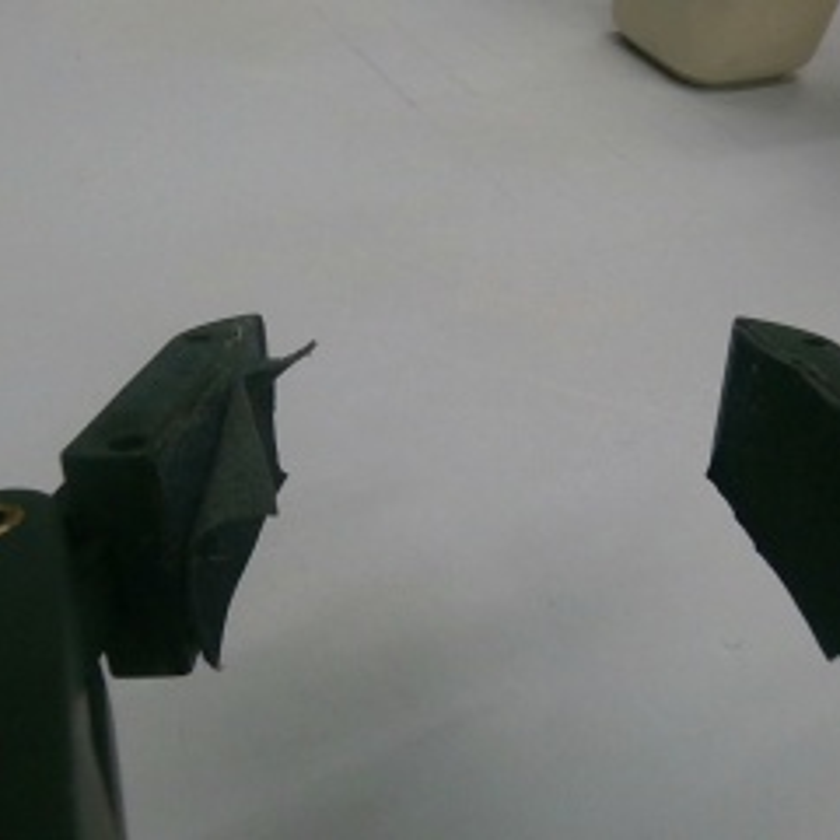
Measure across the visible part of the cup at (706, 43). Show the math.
Actual span ≈ 8.7 cm
Endpoints: (628, 43), (820, 43)
Span in the image = 820 - 628 = 192 px
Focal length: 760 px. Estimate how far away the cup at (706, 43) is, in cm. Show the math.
Depth = focal length × actual span / span in the image = 760 × 8.7 / 192 = 34.4 cm
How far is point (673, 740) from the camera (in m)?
0.136
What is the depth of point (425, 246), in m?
0.231
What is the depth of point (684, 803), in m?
0.129
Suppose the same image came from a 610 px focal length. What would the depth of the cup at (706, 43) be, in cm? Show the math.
Depth = focal length × actual span / span in the image = 610 × 8.7 / 192 = 27.6 cm
